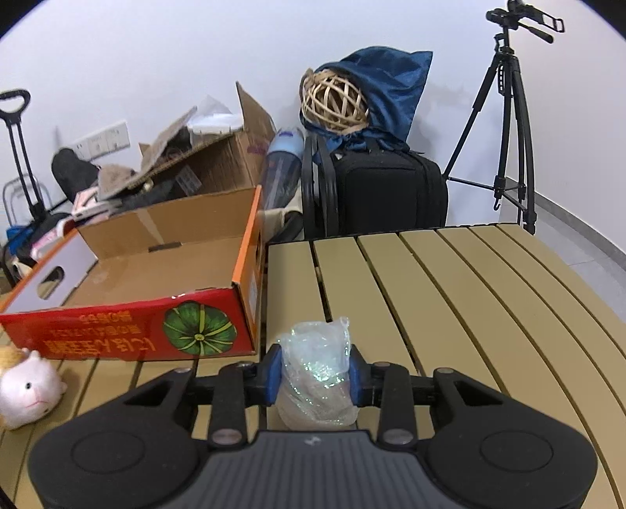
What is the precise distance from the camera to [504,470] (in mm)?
39

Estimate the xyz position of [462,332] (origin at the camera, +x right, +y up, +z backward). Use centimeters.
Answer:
(12.9, -4.4, -23.0)

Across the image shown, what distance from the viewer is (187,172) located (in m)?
0.48

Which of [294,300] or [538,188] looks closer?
[294,300]

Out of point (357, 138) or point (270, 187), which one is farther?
point (357, 138)

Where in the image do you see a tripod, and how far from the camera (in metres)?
[508,129], 0.590 metres

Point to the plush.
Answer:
(27, 387)

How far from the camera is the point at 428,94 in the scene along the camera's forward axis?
78.0 centimetres

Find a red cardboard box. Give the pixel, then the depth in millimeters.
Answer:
(132, 329), 197 millimeters

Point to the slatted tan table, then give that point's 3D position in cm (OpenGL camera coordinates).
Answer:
(449, 297), at (13.4, -1.5, -26.8)

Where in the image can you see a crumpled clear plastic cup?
[315, 371]

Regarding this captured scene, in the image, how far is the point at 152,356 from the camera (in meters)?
0.22

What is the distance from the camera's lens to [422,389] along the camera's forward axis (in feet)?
0.28

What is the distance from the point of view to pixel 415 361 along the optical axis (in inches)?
8.50

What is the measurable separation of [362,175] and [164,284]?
0.41 meters

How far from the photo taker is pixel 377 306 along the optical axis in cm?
26.8

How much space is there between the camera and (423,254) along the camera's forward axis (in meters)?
0.34

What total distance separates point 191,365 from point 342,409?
156 millimetres

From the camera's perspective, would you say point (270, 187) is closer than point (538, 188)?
Yes

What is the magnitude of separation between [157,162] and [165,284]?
1.077 feet

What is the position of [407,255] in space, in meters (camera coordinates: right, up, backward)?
(0.111, 0.032, -0.337)

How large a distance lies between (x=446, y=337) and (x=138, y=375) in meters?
0.27
